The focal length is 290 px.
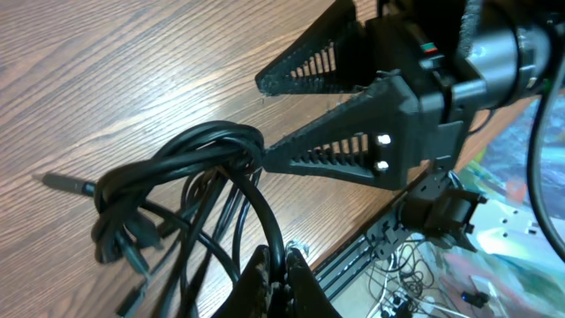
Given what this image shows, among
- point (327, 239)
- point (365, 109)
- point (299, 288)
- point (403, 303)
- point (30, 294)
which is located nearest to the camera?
point (299, 288)

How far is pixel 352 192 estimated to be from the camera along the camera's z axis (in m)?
0.530

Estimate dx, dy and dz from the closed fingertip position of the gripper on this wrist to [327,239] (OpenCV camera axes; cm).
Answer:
(8.0, 10.9, 41.4)

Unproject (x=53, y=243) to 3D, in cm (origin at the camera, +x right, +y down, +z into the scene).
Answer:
(-29.5, 10.8, 36.5)

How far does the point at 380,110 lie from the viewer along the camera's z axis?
12.2 centimetres

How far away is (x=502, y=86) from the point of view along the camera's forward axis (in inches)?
5.61

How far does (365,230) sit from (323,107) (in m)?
0.233

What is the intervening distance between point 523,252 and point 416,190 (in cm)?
22.2

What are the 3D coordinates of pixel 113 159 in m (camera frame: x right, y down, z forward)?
(-0.233, 0.000, 0.391)

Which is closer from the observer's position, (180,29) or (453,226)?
(453,226)

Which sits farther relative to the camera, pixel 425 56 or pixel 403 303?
pixel 403 303

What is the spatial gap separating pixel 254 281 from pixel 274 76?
0.151m

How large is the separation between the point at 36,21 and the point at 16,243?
28.1cm

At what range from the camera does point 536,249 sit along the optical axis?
1.067ft

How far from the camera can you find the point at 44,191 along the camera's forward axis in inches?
14.28

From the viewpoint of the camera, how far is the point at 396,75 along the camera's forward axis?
126mm

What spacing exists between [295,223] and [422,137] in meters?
0.379

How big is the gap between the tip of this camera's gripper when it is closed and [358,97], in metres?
0.079

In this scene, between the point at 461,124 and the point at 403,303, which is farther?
the point at 403,303

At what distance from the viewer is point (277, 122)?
0.479 m

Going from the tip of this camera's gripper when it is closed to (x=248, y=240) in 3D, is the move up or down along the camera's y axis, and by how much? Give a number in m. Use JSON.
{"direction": "down", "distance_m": 0.096}

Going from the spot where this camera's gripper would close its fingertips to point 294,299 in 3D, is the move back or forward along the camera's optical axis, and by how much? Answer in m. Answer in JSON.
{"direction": "back", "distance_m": 0.034}

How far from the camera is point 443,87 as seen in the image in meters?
0.119

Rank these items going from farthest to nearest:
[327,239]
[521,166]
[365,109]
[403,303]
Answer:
[403,303], [521,166], [327,239], [365,109]

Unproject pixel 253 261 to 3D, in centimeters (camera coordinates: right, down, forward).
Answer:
(-0.8, 2.8, 7.9)

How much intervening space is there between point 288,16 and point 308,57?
1.159ft

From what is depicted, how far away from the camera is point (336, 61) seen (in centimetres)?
19.3
